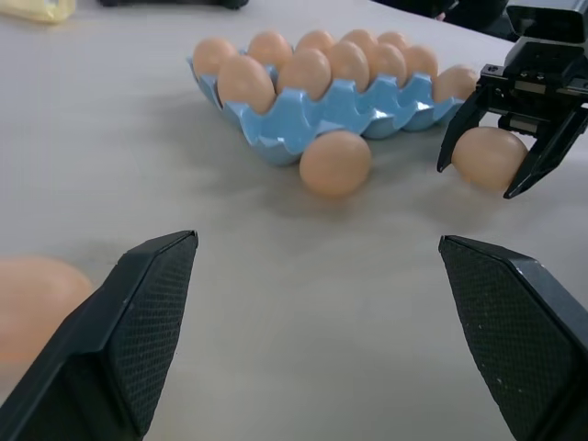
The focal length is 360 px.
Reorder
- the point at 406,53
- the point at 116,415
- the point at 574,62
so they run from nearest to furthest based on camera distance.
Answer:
the point at 116,415 < the point at 574,62 < the point at 406,53

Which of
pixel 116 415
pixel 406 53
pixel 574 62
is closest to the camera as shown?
pixel 116 415

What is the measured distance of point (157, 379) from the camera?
7.3 cm

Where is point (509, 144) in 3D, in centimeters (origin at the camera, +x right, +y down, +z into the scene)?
(14.1, -5.0, 23.4)

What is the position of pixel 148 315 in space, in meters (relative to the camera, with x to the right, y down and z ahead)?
(-0.028, 0.018, 0.069)

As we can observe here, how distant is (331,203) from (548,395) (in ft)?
0.60

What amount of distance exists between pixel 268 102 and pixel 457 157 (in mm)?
139

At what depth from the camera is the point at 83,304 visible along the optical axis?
65mm

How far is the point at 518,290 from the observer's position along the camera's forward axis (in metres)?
0.07

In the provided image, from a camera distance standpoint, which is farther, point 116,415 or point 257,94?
point 257,94

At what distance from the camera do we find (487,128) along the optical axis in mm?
246

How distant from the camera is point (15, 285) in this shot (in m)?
0.12

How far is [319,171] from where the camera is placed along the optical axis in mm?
216

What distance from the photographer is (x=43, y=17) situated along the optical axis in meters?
0.41

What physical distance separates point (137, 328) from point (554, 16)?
0.28m

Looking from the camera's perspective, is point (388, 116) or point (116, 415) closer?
point (116, 415)

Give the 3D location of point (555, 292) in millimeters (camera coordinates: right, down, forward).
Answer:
(48, 13, 66)

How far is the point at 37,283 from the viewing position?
0.12m

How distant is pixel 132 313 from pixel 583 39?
0.955 feet

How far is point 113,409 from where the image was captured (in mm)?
61

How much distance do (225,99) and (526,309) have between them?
0.781 feet

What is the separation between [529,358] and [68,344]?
0.261ft

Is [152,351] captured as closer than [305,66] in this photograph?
Yes
